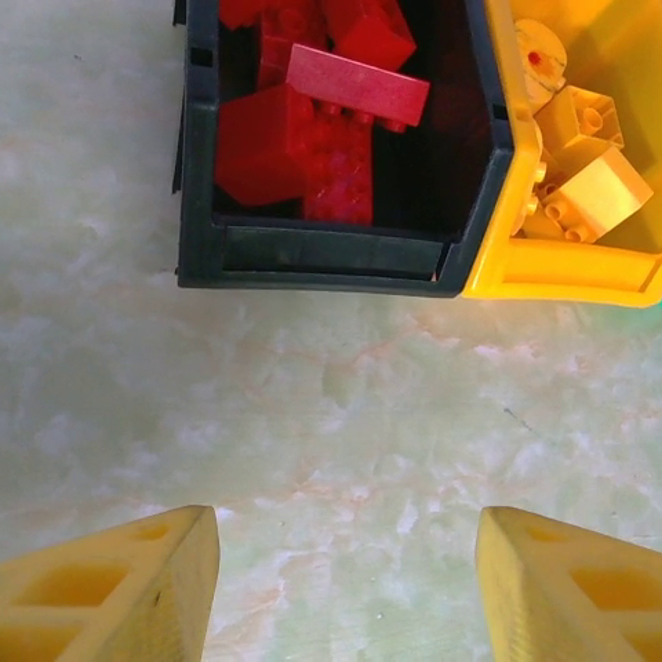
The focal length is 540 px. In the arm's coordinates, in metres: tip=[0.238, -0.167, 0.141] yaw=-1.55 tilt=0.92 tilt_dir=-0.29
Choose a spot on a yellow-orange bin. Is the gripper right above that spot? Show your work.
Yellow-orange bin: pixel (575, 269)
Where the gripper would land: (223, 513)
Offset right in the image: about 0.144 m
Offset up in the image: about 0.110 m
Image right, in the arm's axes = (cos(yaw), sin(yaw)) = (cos(-1.55), sin(-1.55)) = (0.021, -1.000)
Image up, in the arm's axes = (-sin(yaw), cos(yaw)) = (1.000, 0.021)
Move = offset right * image right + offset up * image up = 0.144 * (0.021, -1.000) + 0.110 * (1.000, 0.021) = (0.113, -0.142) m
Goal = tip + move = (0.238, -0.167) + (0.113, -0.142) = (0.351, -0.309) m
Length of the move = sqrt(0.113^2 + (-0.142)^2) = 0.181 m
Lined up (within 0.02 m)? 0.181 >= 0.02, so no
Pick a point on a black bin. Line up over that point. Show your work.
Black bin: pixel (313, 255)
Where the gripper would land: (223, 513)
Offset right in the image: about 0.018 m
Offset up in the image: about 0.093 m
Image right, in the arm's axes = (cos(yaw), sin(yaw)) = (cos(-1.55), sin(-1.55)) = (0.021, -1.000)
Image up, in the arm's axes = (-sin(yaw), cos(yaw)) = (1.000, 0.021)
Move = offset right * image right + offset up * image up = 0.018 * (0.021, -1.000) + 0.093 * (1.000, 0.021) = (0.093, -0.016) m
Goal = tip + move = (0.238, -0.167) + (0.093, -0.016) = (0.331, -0.183) m
Length of the move = sqrt(0.093^2 + (-0.016)^2) = 0.094 m
Lined up already (within 0.02 m)? 0.094 >= 0.02, so no
